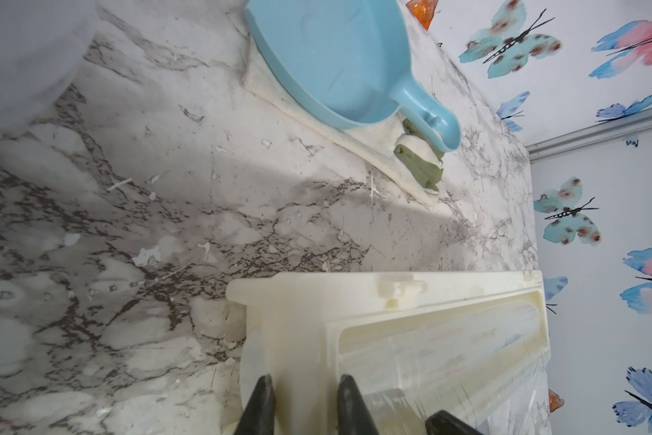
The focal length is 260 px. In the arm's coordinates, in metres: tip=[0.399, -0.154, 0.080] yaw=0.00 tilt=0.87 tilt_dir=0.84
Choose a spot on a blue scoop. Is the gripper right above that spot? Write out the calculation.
Blue scoop: pixel (332, 46)
Spot straight below the gripper: (226, 348)
Offset right in the image: about 0.074 m
Offset up in the image: about 0.205 m
Image right, in the arm's axes = (cos(yaw), sin(yaw)) = (cos(0.00), sin(0.00)) = (1.000, 0.000)
Image up, in the arm's axes = (-sin(yaw), cos(yaw)) = (0.000, 1.000)
Move = offset right * image right + offset up * image up = 0.074 * (1.000, 0.000) + 0.205 * (0.000, 1.000) = (0.074, 0.205) m
New position = tip + move = (0.399, -0.154) + (0.074, 0.205) = (0.473, 0.051) m
Length of the move = sqrt(0.074^2 + 0.205^2) = 0.218 m
Lined up (within 0.02 m)? 0.218 >= 0.02, so no
